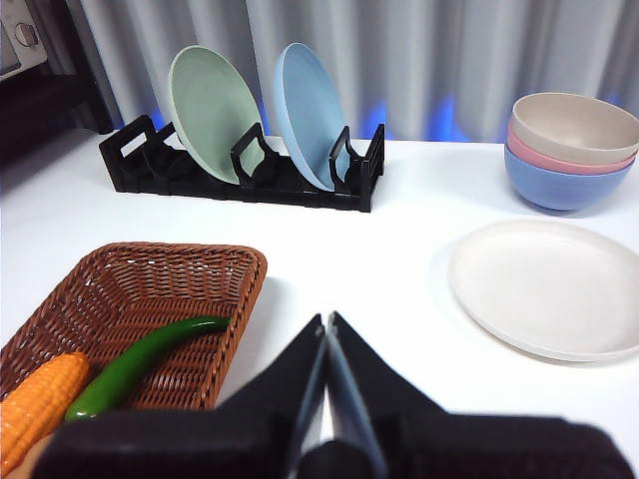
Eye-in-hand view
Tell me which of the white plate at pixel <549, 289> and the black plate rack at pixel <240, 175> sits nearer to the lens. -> white plate
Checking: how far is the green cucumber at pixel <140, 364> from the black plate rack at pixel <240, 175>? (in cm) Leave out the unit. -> 32.9
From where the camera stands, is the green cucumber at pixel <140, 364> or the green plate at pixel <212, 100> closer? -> green cucumber
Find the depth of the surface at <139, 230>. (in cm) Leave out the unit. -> 61.8
